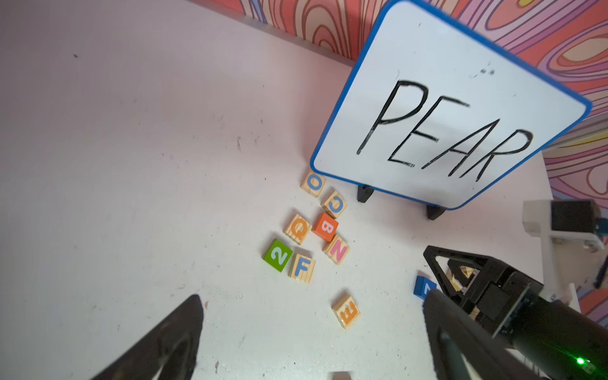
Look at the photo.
- If the robot finishes with the block seen at (277,255) and moves on to the plain blue cube seen at (421,287), is its sideways motion in the image to the right or left?
= right
- Reading across the image the way English is read, which one comes earlier, the block seen at (277,255) or the plain blue cube seen at (421,287)?
= the block
- Which side edge, right or left, would the whiteboard seen at (446,111) leave the frame through if it took the longest horizontal path out?
= left
